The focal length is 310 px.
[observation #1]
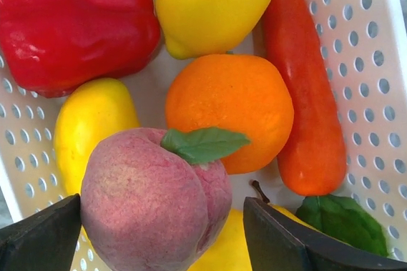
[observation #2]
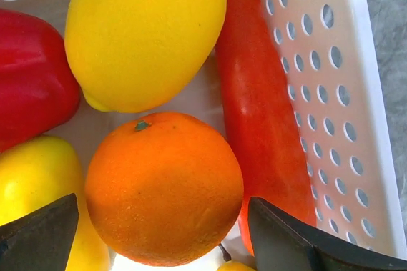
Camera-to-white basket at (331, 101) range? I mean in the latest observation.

Estimated at 5.1 in.

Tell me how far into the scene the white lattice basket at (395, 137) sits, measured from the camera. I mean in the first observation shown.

Depth: 6.5 in.

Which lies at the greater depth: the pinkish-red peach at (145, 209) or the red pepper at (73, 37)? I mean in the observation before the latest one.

The red pepper is the more distant one.

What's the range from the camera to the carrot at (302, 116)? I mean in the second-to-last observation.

About 7.8 in from the camera.

